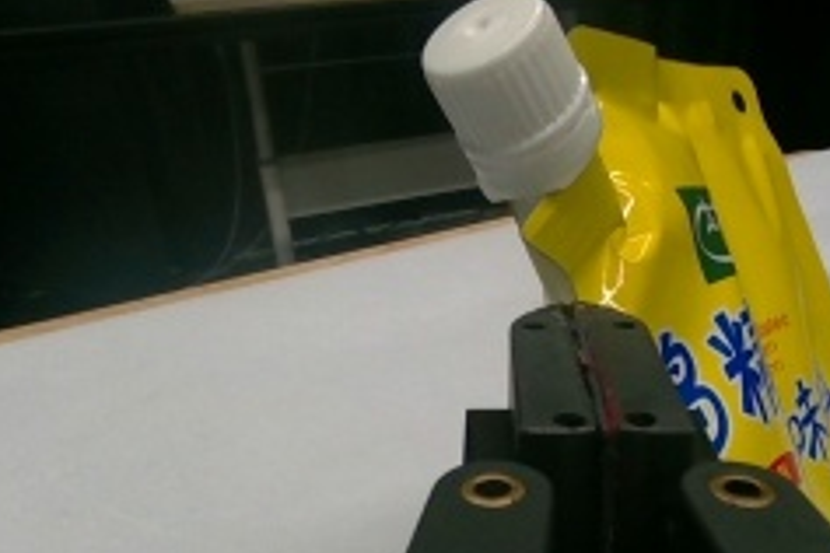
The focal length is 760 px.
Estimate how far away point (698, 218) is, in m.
0.138
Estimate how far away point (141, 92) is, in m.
1.527
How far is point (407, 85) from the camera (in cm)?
173.9
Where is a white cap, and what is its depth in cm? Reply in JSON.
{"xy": [506, 71], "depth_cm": 10.3}
